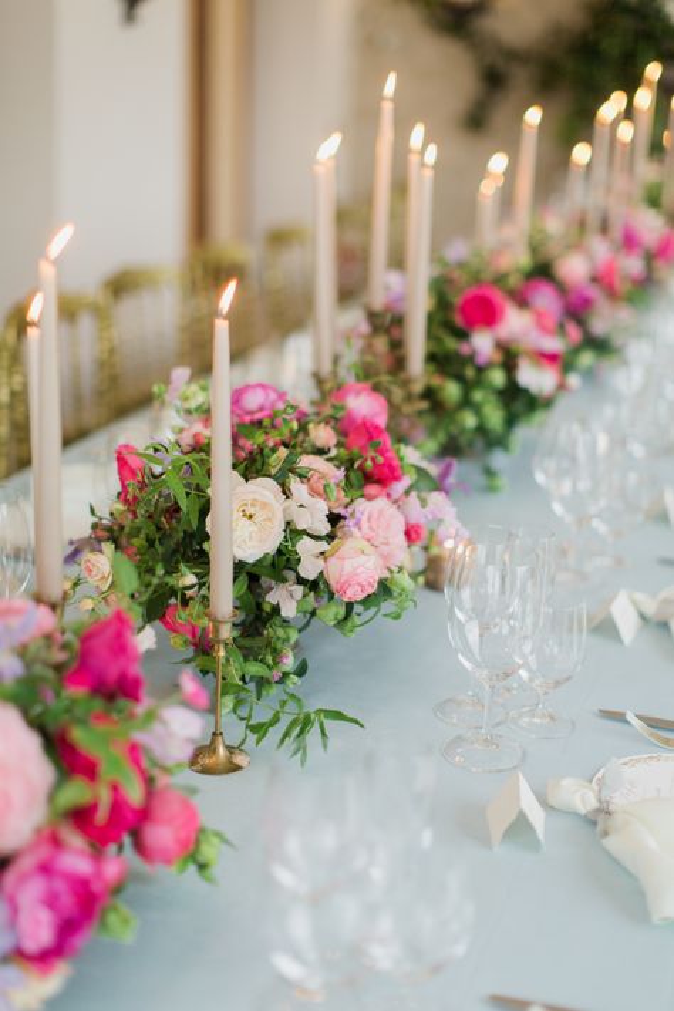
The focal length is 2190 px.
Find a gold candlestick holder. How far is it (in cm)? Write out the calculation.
Location: (216, 745)
Edge pixels: (218, 775), (221, 622)
Apparent size = √((221 - 218)² + (775 - 622)²) = 153 px
Physical size ≈ 12.3 cm
Depth = focal length · physical size / apparent size = 2190 · 12.3 / 153 = 176.1 cm
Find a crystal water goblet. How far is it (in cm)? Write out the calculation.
Location: (552, 667)
Edge pixels: (536, 735), (565, 606)
Apparent size = √((565 - 536)² + (735 - 606)²) = 132 px
Physical size ≈ 11.0 cm
Depth = focal length · physical size / apparent size = 2190 · 11.0 / 132 = 182.5 cm
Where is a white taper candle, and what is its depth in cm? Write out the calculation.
Location: (222, 465)
Edge pixels: (219, 619), (233, 277)
Apparent size = √((233 - 219)² + (619 - 277)²) = 342 px
Physical size ≈ 25.5 cm
Depth = focal length · physical size / apparent size = 2190 · 25.5 / 342 = 163.3 cm
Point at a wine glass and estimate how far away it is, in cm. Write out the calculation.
Location: (491, 640)
Edge pixels: (482, 771), (496, 538)
Apparent size = √((496 - 482)² + (771 - 538)²) = 233 px
Physical size ≈ 19.1 cm
Depth = focal length · physical size / apparent size = 2190 · 19.1 / 233 = 179.5 cm
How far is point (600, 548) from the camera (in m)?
2.352
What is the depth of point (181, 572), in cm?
179.7
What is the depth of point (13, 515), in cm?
189.2
